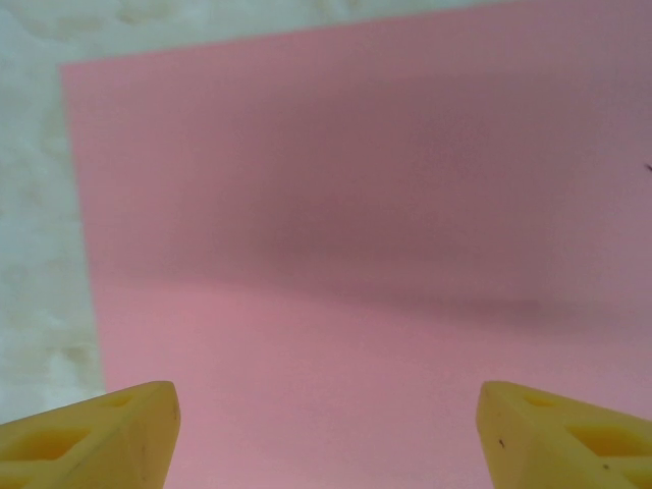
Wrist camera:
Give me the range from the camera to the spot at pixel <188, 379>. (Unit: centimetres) around 14.3 centimetres
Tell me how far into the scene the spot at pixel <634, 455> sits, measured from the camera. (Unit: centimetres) around 6.3 centimetres
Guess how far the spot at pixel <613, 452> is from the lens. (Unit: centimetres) around 7.0 centimetres
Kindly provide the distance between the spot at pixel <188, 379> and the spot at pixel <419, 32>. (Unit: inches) around 5.3 inches
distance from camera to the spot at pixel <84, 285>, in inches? around 5.6 inches
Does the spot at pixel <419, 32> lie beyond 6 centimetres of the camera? yes
